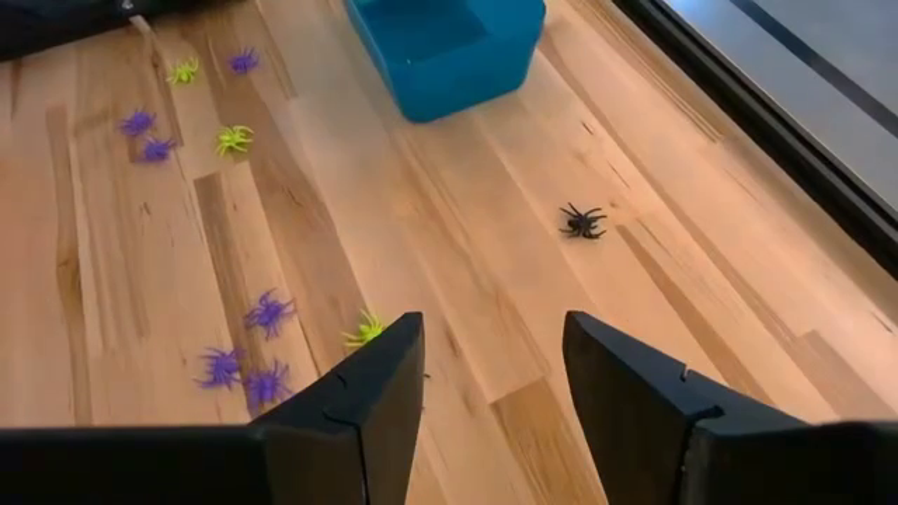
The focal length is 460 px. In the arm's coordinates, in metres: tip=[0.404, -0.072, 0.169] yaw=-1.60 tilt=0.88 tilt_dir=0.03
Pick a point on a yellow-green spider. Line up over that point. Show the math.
Yellow-green spider: pixel (183, 75)
Going straight down, the gripper lands at: (496, 434)
Error right in the image: about -0.274 m
Error up in the image: about 0.301 m
Image right, in the arm's axes = (cos(yaw), sin(yaw)) = (cos(-1.60), sin(-1.60)) = (-0.029, -1.000)
Image up, in the arm's axes = (-sin(yaw), cos(yaw)) = (1.000, -0.029)
Move = error right * image right + error up * image up = -0.274 * (-0.029, -1.000) + 0.301 * (1.000, -0.029) = (0.309, 0.265) m
New position = tip + move = (0.404, -0.072) + (0.309, 0.265) = (0.713, 0.193) m
Length of the move = sqrt(0.309^2 + 0.265^2) = 0.407 m
Already lined up (within 0.02 m)? 0.407 >= 0.02, so no
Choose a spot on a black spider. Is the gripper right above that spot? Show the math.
Black spider: pixel (581, 222)
Going straight down, the gripper lands at: (496, 434)
Error right in the image: about 0.065 m
Error up in the image: about 0.140 m
Image right, in the arm's axes = (cos(yaw), sin(yaw)) = (cos(-1.60), sin(-1.60)) = (-0.029, -1.000)
Image up, in the arm's axes = (-sin(yaw), cos(yaw)) = (1.000, -0.029)
Move = error right * image right + error up * image up = 0.065 * (-0.029, -1.000) + 0.140 * (1.000, -0.029) = (0.138, -0.069) m
New position = tip + move = (0.404, -0.072) + (0.138, -0.069) = (0.542, -0.141) m
Length of the move = sqrt(0.138^2 + (-0.069)^2) = 0.154 m
Lined up (within 0.02 m)? 0.154 >= 0.02, so no
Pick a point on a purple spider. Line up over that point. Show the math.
Purple spider: pixel (222, 366)
Going straight down, the gripper lands at: (496, 434)
Error right in the image: about -0.172 m
Error up in the image: about 0.038 m
Image right, in the arm's axes = (cos(yaw), sin(yaw)) = (cos(-1.60), sin(-1.60)) = (-0.029, -1.000)
Image up, in the arm's axes = (-sin(yaw), cos(yaw)) = (1.000, -0.029)
Move = error right * image right + error up * image up = -0.172 * (-0.029, -1.000) + 0.038 * (1.000, -0.029) = (0.043, 0.171) m
New position = tip + move = (0.404, -0.072) + (0.043, 0.171) = (0.447, 0.099) m
Length of the move = sqrt(0.043^2 + 0.171^2) = 0.176 m
Already lined up (within 0.02 m)? 0.176 >= 0.02, so no
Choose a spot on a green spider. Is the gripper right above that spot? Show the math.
Green spider: pixel (235, 139)
Going straight down, the gripper lands at: (496, 434)
Error right in the image: about -0.208 m
Error up in the image: about 0.225 m
Image right, in the arm's axes = (cos(yaw), sin(yaw)) = (cos(-1.60), sin(-1.60)) = (-0.029, -1.000)
Image up, in the arm's axes = (-sin(yaw), cos(yaw)) = (1.000, -0.029)
Move = error right * image right + error up * image up = -0.208 * (-0.029, -1.000) + 0.225 * (1.000, -0.029) = (0.231, 0.201) m
New position = tip + move = (0.404, -0.072) + (0.231, 0.201) = (0.635, 0.129) m
Length of the move = sqrt(0.231^2 + 0.201^2) = 0.306 m
Lined up (within 0.02 m)? 0.306 >= 0.02, so no
